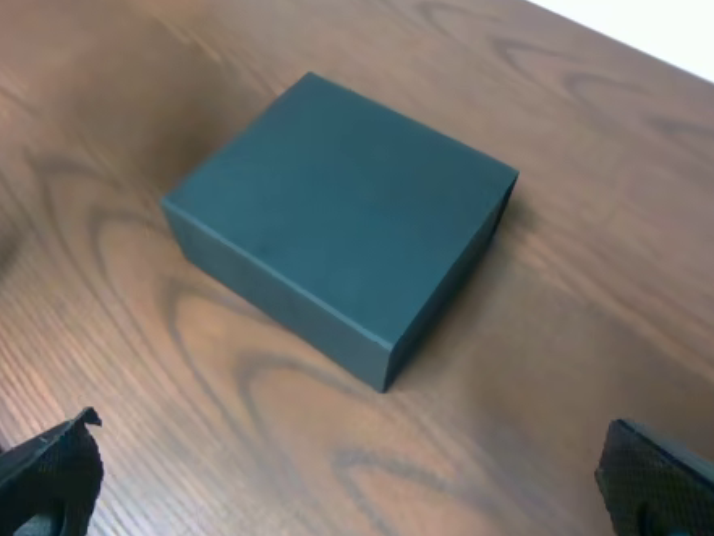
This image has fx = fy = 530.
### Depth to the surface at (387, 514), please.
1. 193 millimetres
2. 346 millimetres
2

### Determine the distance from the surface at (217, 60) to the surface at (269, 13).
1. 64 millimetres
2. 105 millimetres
2

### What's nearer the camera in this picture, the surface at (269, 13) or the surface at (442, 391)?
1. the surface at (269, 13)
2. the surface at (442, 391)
2

